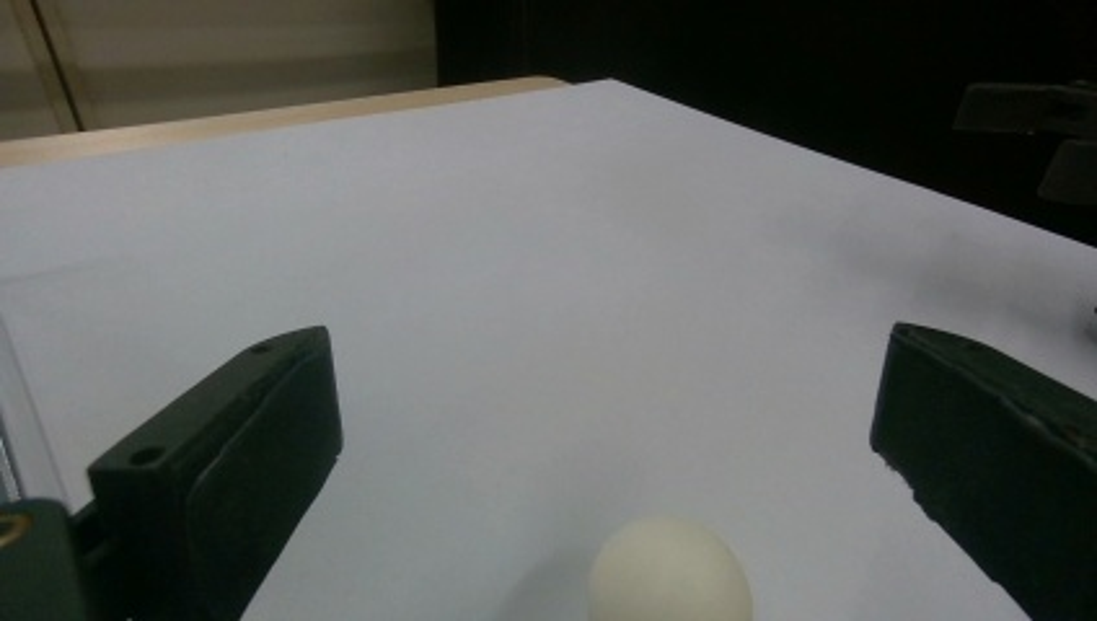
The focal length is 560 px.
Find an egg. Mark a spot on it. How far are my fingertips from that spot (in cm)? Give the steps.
Where the fingertips would meet: pixel (596, 348), depth ≈ 11.4 cm
Egg: pixel (671, 573), depth ≈ 13.0 cm
Ahead = object depth - fingertip depth = 13.0 - 11.4 = 1.6 cm
Right of the fingertips ≈ 1.9 cm
Down from the fingertips ≈ 5.3 cm
Straight-line distance = √(ahead² + right² + down²) = √(1.6² + 1.9² + 5.3²) = 5.9 cm
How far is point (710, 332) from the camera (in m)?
0.275
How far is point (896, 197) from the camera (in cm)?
46.1
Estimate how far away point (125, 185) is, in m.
0.309
